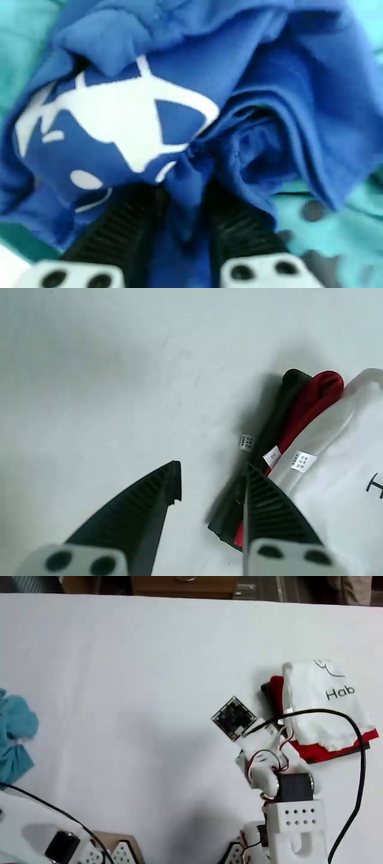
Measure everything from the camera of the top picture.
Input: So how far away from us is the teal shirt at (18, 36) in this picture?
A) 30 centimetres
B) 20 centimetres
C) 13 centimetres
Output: C
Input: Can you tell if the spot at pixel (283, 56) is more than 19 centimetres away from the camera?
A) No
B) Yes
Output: A
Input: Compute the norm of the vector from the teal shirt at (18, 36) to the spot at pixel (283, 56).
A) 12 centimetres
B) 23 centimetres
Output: A
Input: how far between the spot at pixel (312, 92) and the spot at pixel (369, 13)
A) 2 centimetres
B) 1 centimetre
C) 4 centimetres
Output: C
